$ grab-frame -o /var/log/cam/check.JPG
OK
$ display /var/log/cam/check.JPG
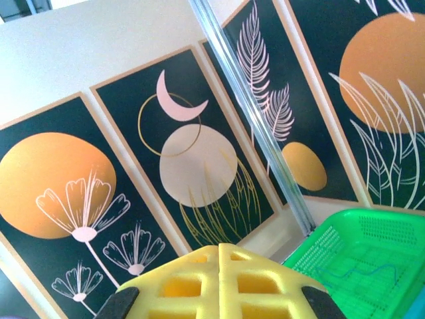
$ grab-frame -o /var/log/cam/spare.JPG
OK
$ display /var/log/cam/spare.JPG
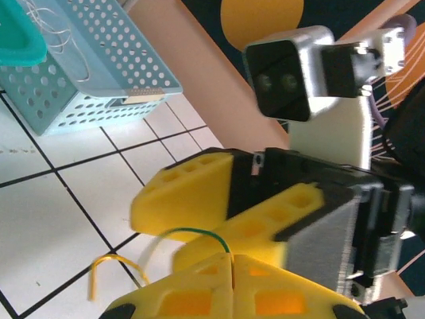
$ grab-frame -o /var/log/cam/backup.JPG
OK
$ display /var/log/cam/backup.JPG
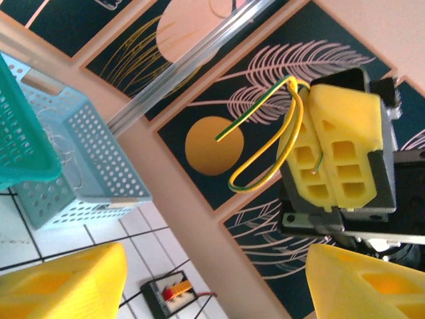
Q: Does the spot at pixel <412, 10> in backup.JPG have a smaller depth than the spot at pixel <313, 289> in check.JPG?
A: No.
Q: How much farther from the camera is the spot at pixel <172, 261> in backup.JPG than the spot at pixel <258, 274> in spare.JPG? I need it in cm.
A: 51.5
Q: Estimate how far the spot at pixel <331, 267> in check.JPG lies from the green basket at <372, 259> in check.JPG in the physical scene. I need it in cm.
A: 10.1
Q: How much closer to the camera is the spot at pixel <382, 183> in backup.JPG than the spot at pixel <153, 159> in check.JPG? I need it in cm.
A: 62.8
